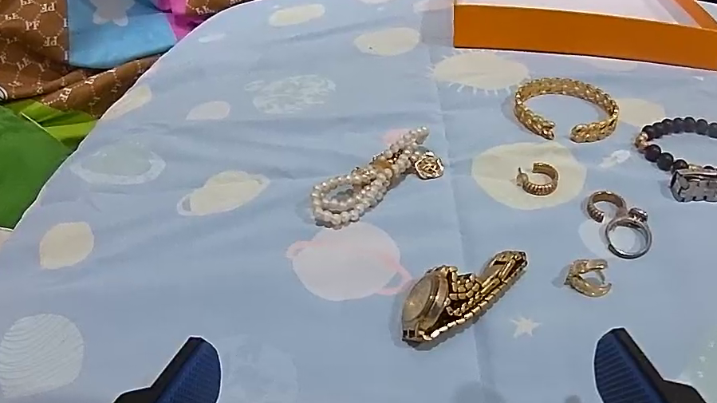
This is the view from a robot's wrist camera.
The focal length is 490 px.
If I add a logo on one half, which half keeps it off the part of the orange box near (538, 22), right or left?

left

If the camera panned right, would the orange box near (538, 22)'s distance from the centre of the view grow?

no

